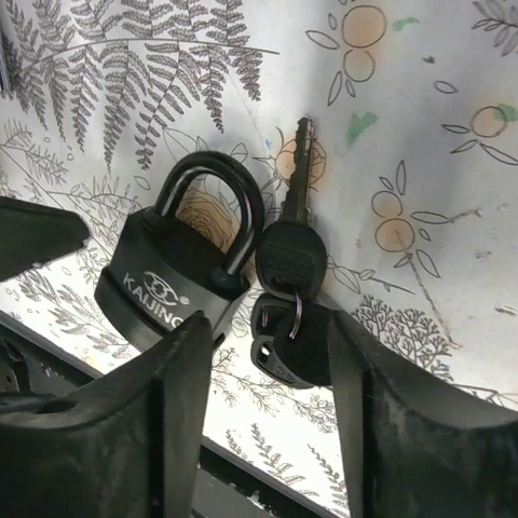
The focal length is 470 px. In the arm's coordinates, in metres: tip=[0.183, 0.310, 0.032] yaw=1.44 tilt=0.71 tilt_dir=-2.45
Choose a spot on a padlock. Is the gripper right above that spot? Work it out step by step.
Padlock: pixel (171, 277)
Spot straight below the gripper: (299, 297)
Offset right in the image ≈ -0.043 m
Offset up in the image ≈ 0.004 m
Image right, in the arm's axes = (cos(yaw), sin(yaw)) = (cos(1.44), sin(1.44)) = (0.130, 0.991)
Image up, in the arm's axes = (-sin(yaw), cos(yaw)) = (-0.991, 0.130)
Move = offset right · image right + offset up · image up = -0.043 · (0.130, 0.991) + 0.004 · (-0.991, 0.130) = (-0.010, -0.042) m
Goal = tip + move = (0.183, 0.310) + (-0.010, -0.042) = (0.173, 0.268) m
Length of the move = √((-0.010)² + (-0.042)²) = 0.043 m
Lined up (within 0.02 m)? 0.043 ≥ 0.02, so no
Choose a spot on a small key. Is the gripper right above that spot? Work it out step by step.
Small key: pixel (291, 259)
Spot straight below the gripper: (299, 297)
Offset right in the image ≈ -0.004 m
Offset up in the image ≈ 0.014 m
Image right, in the arm's axes = (cos(yaw), sin(yaw)) = (cos(1.44), sin(1.44)) = (0.130, 0.991)
Image up, in the arm's axes = (-sin(yaw), cos(yaw)) = (-0.991, 0.130)
Move = offset right · image right + offset up · image up = -0.004 · (0.130, 0.991) + 0.014 · (-0.991, 0.130) = (-0.014, -0.002) m
Goal = tip + move = (0.183, 0.310) + (-0.014, -0.002) = (0.169, 0.308) m
Length of the move = √((-0.014)² + (-0.002)²) = 0.014 m
Lined up (within 0.02 m)? 0.014 < 0.02, so yes
